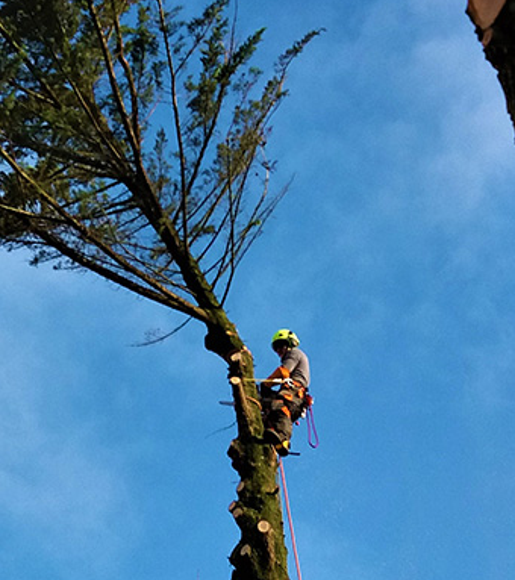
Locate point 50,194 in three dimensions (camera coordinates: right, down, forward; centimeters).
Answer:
(-133, -61, 759)

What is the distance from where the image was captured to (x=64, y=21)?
7082 mm

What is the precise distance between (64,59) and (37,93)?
356mm

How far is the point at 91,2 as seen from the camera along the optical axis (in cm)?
721

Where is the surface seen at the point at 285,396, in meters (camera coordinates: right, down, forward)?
(0.18, 0.68, 7.44)

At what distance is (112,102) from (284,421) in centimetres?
229

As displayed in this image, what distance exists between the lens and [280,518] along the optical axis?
6.59m

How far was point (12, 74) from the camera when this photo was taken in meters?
7.38

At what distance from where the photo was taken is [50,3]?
7.00 meters

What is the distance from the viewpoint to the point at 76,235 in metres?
7.60

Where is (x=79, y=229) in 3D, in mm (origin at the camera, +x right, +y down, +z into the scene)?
(-1144, -384, 7568)

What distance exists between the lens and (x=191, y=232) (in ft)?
25.3

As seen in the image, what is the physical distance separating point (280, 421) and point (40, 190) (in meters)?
2.11

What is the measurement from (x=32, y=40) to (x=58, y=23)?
228 mm

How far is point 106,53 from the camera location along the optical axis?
24.3 ft

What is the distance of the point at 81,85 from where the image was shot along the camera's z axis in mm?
7340
